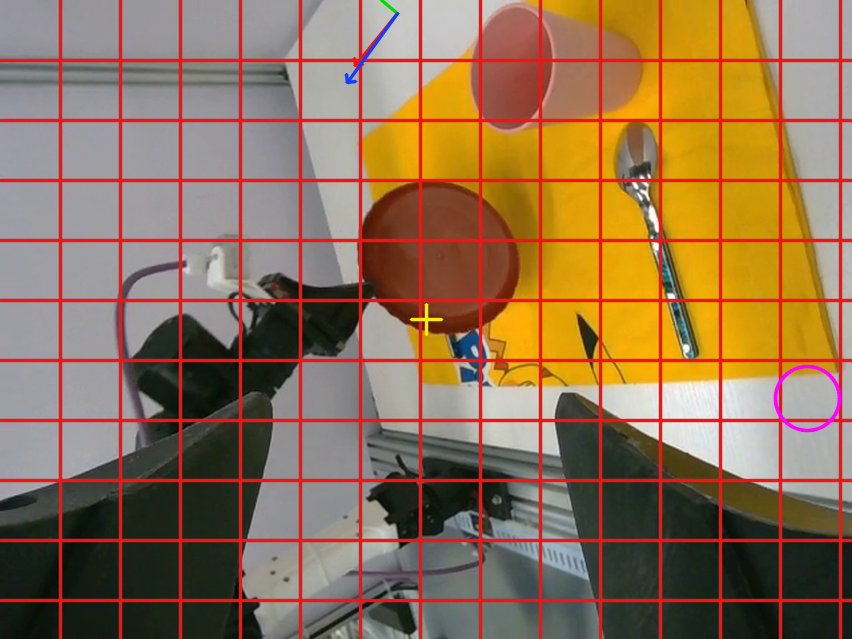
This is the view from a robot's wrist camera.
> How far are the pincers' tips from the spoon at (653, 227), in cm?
37 cm
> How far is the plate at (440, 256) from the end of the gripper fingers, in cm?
41 cm
